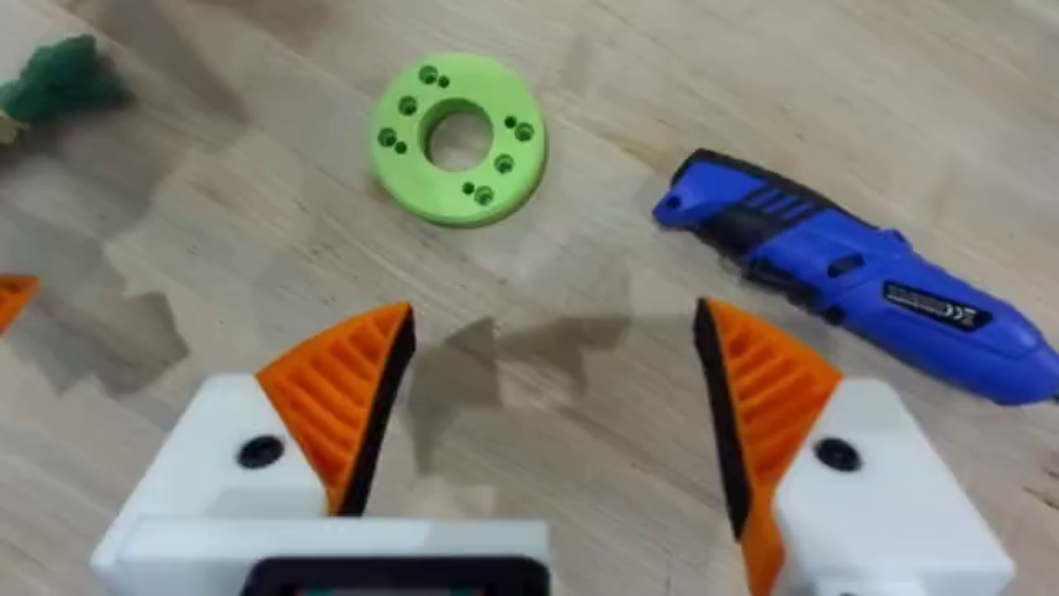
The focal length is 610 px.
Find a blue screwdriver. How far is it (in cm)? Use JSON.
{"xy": [861, 272], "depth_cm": 25.8}
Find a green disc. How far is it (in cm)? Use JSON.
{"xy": [459, 136], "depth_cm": 32.2}
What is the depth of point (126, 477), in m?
0.31
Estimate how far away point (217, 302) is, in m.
0.32
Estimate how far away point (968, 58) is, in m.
0.33
